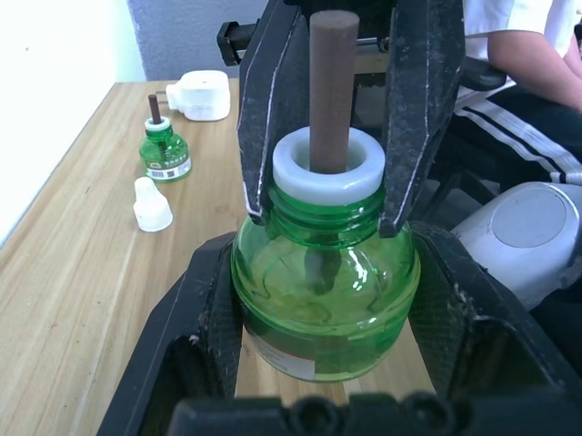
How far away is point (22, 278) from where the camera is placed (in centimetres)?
27.0

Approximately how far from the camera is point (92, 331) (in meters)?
0.239

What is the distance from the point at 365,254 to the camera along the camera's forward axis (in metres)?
0.070

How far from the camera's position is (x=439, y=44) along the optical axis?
7.3 centimetres

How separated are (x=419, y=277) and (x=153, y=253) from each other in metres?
0.255

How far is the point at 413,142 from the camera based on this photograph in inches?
2.65

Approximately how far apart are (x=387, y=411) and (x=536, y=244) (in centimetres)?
27.5

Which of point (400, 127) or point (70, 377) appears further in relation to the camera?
point (70, 377)

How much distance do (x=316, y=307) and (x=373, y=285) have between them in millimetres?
12

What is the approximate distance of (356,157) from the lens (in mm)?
70

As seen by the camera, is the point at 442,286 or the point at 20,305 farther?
the point at 20,305

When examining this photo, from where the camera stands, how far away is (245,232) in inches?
3.10

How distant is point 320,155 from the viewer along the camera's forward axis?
66 mm

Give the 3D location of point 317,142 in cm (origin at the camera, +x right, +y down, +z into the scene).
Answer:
(0.5, -1.3, 6.5)

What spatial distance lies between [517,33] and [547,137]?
0.762ft

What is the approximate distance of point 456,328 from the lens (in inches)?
2.59

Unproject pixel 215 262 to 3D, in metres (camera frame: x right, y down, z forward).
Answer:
(-0.016, 0.010, 0.075)

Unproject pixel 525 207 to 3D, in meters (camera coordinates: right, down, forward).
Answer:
(0.187, -0.007, 0.284)

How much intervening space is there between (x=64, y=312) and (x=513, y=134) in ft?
2.980
